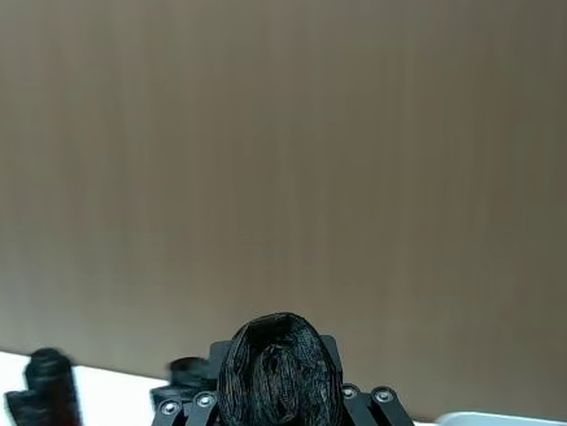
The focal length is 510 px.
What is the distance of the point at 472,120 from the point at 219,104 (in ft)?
0.762

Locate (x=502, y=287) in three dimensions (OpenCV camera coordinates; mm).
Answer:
(203, 69, 485)

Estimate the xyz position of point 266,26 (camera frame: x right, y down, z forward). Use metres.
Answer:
(-0.015, -0.170, 0.459)

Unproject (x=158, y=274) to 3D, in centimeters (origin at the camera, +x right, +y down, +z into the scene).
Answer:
(-14.2, 7.0, 58.0)

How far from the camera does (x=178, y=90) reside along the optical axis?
501 mm

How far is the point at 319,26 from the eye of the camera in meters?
0.447

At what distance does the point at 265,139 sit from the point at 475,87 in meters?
0.193

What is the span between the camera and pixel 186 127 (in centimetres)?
51.3

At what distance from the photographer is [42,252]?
2.010ft

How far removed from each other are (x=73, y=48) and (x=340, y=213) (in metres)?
0.323

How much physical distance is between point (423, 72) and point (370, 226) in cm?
15.1

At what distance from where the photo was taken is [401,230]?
491 mm

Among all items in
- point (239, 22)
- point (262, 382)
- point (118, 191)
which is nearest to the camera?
point (262, 382)

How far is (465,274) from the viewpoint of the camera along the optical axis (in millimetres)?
489

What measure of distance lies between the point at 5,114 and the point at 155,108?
0.191 meters

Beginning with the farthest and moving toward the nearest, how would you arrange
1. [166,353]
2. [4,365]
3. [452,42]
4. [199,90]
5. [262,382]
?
[4,365] > [166,353] > [199,90] > [452,42] > [262,382]

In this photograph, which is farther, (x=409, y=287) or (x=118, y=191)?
(x=118, y=191)

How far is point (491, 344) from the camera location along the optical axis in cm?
50.7

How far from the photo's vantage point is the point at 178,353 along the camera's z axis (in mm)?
611

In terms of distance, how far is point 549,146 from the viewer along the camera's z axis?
0.433 meters

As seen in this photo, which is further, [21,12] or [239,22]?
[21,12]

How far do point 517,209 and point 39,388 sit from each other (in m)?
0.420

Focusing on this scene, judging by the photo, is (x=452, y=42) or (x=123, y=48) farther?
(x=123, y=48)
